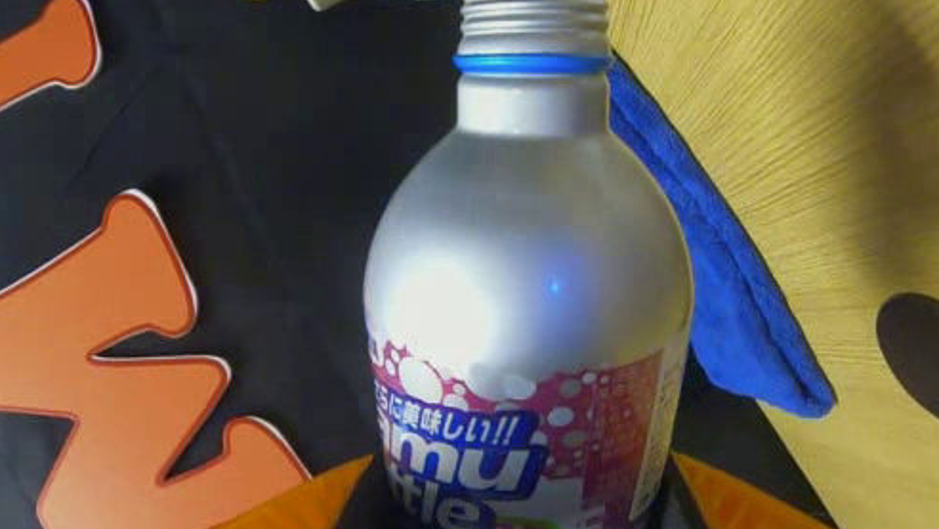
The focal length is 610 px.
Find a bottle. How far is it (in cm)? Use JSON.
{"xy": [523, 254], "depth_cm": 8.8}
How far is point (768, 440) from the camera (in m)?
0.526
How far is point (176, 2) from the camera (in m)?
0.488
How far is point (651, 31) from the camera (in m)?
0.345
